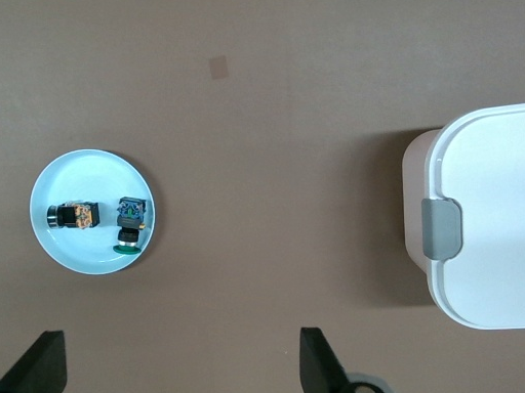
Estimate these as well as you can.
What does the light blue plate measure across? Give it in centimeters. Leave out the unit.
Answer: 18.4
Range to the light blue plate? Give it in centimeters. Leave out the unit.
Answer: 58.0
